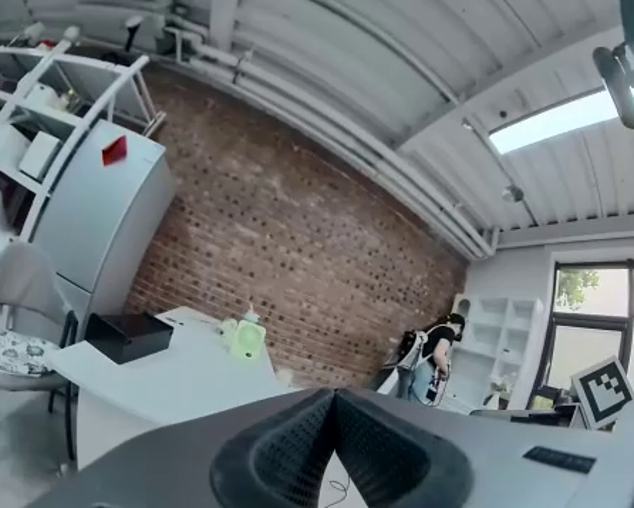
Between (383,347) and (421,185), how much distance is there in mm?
1700

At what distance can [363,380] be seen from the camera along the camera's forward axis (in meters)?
1.943

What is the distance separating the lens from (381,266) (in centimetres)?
216.7

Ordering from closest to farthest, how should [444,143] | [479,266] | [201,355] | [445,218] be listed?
[201,355]
[444,143]
[445,218]
[479,266]

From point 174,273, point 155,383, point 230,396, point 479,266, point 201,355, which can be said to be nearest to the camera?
point 155,383

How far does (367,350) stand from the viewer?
2000mm

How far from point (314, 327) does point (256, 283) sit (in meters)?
0.643

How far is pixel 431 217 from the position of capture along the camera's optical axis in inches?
90.71

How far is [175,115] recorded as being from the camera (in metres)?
1.610

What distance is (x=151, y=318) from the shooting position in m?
0.632

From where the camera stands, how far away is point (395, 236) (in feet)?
7.471

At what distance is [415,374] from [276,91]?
2.647m

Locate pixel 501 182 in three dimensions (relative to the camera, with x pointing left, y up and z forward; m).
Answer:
(-1.914, 0.818, 1.818)

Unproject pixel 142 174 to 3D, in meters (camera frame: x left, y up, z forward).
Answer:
(0.918, 0.445, 0.968)

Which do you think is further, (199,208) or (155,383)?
(199,208)

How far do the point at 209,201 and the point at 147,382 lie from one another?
152.5 centimetres

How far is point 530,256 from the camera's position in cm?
195.8

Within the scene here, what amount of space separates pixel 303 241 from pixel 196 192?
969mm

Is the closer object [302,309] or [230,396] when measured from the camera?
[230,396]

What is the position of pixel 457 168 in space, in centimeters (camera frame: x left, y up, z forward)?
(-145.6, 94.6, 198.9)

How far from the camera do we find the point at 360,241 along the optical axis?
2105 mm

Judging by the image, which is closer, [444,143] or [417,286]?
[444,143]

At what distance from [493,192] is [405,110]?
52.81 inches
